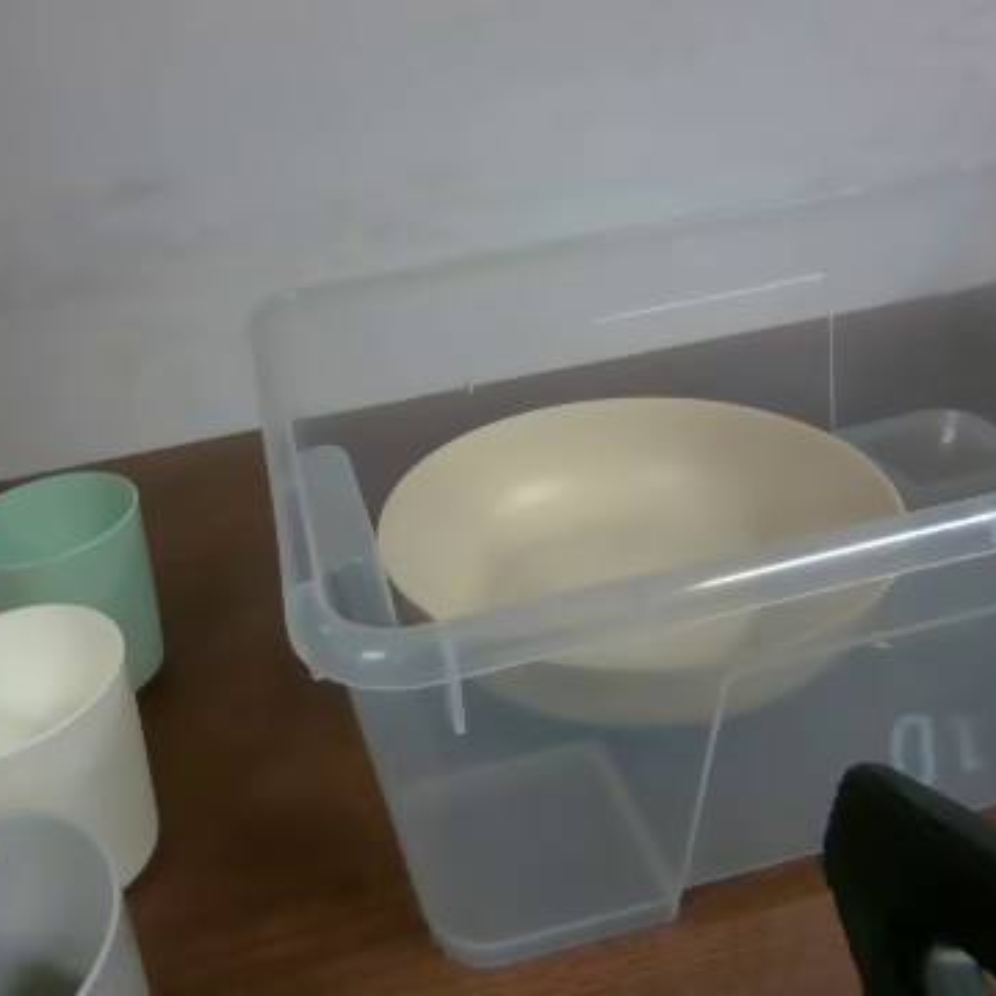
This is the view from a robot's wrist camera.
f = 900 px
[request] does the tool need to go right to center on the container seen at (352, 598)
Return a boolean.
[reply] False
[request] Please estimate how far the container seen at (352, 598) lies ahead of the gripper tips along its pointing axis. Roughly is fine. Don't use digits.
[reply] Eleven centimetres.
